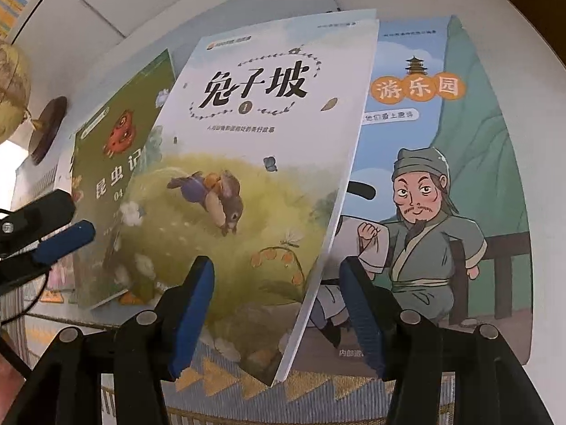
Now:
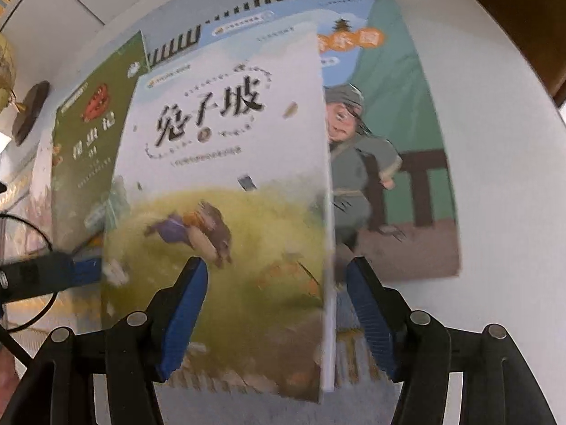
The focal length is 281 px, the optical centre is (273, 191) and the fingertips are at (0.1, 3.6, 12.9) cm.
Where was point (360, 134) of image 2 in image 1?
[446, 213]
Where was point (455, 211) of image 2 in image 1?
[532, 299]
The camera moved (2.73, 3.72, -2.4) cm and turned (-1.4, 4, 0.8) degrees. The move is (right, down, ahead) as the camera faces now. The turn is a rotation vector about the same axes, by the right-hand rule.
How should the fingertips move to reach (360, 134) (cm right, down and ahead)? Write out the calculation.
Match in image 1: (446, 213)
Lens distortion: too large to triangulate
Depth by eye ≈ 14.5 cm
Right of the camera ≈ 4.7 cm
Down from the camera ≈ -3.1 cm
Offset = (right, down, depth) - fingertips = (4.7, -3.1, 14.5) - (0.1, 3.6, 12.9) = (4.6, -6.7, 1.6) cm
Between the fingers? no
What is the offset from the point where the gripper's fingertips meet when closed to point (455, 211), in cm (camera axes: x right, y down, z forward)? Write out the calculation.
Match in image 1: (532, 299)
Lens distortion: too large to triangulate
Depth by eye ≈ 11.3 cm
Right of the camera ≈ 8.7 cm
Down from the camera ≈ 1.0 cm
Offset = (right, down, depth) - fingertips = (8.7, 1.0, 11.3) - (0.1, 3.6, 12.9) = (8.6, -2.6, -1.6) cm
Between the fingers? no
